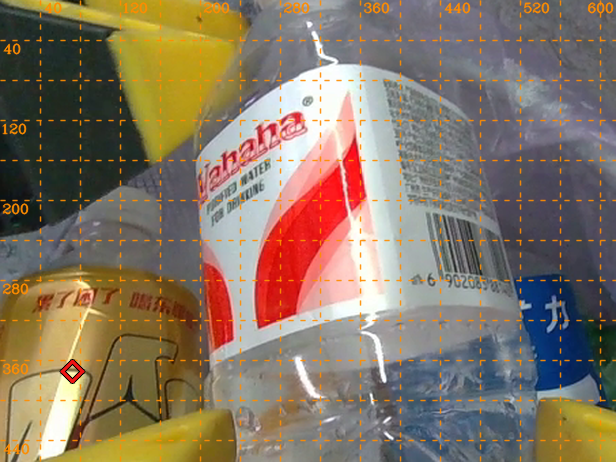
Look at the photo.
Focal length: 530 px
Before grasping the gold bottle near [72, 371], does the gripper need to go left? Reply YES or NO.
YES

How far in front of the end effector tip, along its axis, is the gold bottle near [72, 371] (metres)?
0.049 m

